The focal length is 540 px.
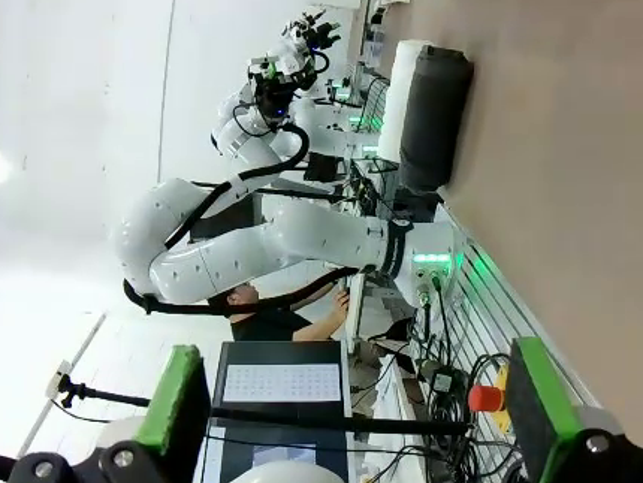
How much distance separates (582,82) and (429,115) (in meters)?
0.316

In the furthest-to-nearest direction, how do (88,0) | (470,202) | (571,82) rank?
(88,0), (470,202), (571,82)

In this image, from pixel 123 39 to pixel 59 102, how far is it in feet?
2.594

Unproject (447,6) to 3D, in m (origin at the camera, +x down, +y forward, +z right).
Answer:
(-0.424, 0.901, 0.224)

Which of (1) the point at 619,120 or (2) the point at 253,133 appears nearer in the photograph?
(1) the point at 619,120

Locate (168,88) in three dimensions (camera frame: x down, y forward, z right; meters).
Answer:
(-1.302, 4.457, -1.341)

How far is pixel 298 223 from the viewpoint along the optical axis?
108.0 cm

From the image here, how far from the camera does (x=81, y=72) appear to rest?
420.3cm

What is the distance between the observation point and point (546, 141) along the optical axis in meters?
0.477

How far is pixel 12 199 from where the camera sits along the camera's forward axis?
4.480m

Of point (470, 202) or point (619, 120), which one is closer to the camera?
point (619, 120)

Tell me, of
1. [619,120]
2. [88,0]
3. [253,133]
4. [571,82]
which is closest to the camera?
[619,120]

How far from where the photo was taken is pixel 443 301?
3.690ft

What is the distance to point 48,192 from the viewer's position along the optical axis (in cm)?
452.9

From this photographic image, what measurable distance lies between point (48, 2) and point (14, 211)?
1.910 meters

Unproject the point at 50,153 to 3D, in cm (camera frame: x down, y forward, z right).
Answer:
(-75.8, 440.9, -243.8)

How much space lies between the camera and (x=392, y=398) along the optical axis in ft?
4.556

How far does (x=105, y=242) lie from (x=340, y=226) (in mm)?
4180

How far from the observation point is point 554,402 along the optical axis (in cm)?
10.8

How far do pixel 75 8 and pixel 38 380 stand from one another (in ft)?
9.752

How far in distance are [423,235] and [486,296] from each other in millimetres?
227

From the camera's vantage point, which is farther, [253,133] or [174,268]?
[253,133]

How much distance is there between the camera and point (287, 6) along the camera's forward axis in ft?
14.071
